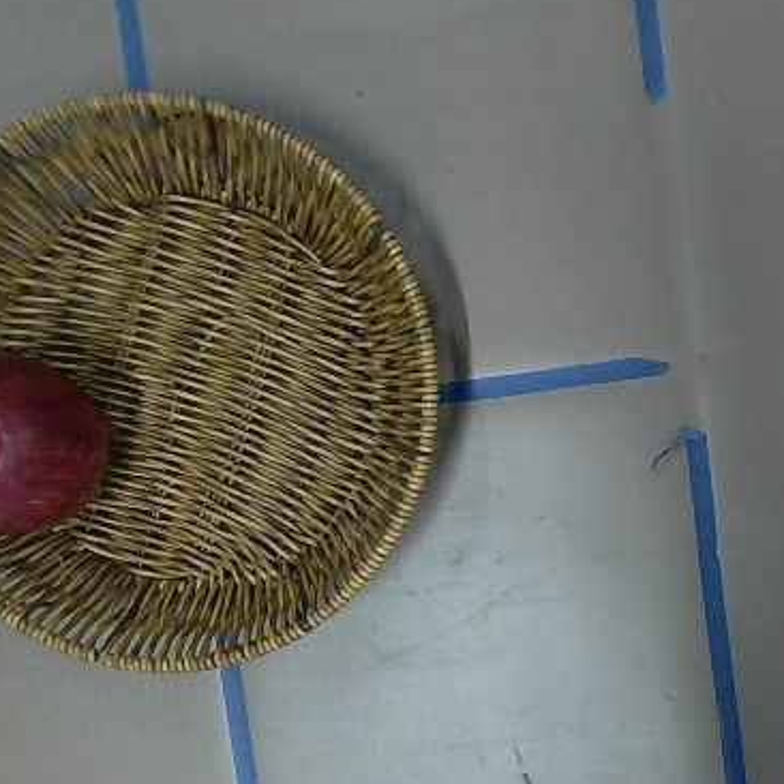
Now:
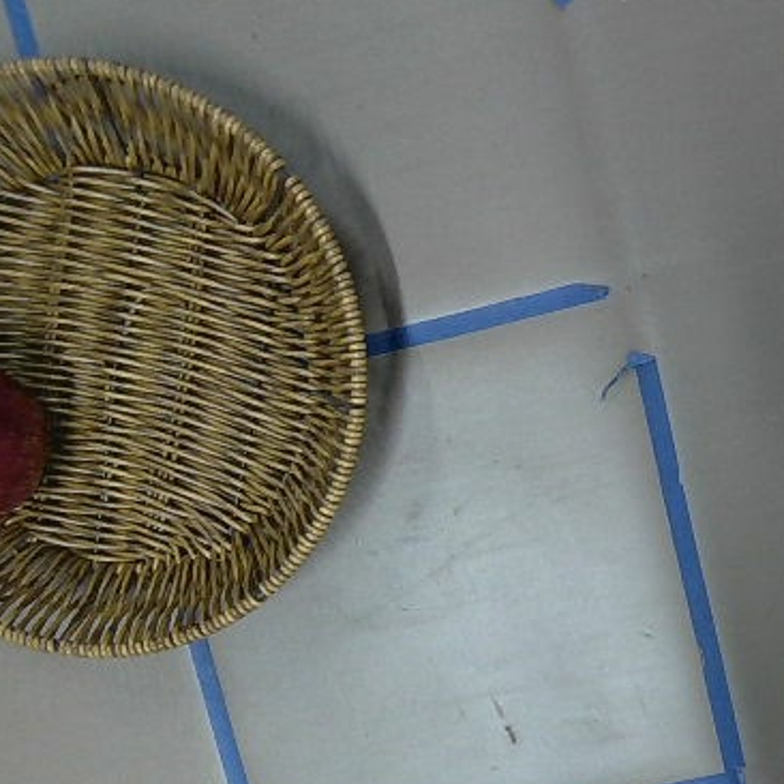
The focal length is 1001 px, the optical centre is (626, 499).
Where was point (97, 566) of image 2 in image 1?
[140, 580]
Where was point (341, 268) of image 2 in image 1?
[425, 322]
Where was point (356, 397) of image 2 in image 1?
[424, 445]
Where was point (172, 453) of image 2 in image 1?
[229, 477]
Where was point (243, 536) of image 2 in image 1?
[290, 565]
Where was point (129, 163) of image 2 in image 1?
[224, 198]
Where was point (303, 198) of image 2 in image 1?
[396, 252]
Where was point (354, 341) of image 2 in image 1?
[429, 392]
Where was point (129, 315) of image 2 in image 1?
[204, 342]
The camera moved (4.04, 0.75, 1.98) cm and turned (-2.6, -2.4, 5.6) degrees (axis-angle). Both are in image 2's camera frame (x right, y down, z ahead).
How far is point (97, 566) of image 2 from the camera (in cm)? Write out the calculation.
Same point in image 1: (140, 580)
Lens distortion: small
Without the rotation = (140, 580) rotated by (2.6, 2.4, -5.6) degrees = (200, 577)
Parallax in x = 200 - 97 = 103 px
Pixels from centre = 200 - 626 = -426 px
Depth = (focal length × move right - pixels from centre × move ahead) / parallax = (1001 × 4.04 - (-426) × 1.98) / 103 = (4044.04 - (-843.48)) / 103 = 4887.52 / 103 = 47.5 cm
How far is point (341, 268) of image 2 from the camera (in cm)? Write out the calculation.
Same point in image 1: (425, 322)
Lens distortion: small
Without the rotation = (425, 322) rotated by (2.6, 2.4, -5.6) degrees = (448, 295)
Parallax in x = 448 - 341 = 107 px
Pixels from centre = 448 - 626 = -178 px
Depth = (focal length × move right - pixels from centre × move ahead) / parallax = (1001 × 4.04 - (-178) × 1.98) / 107 = (4044.04 - (-352.44)) / 107 = 4396.48 / 107 = 41.1 cm
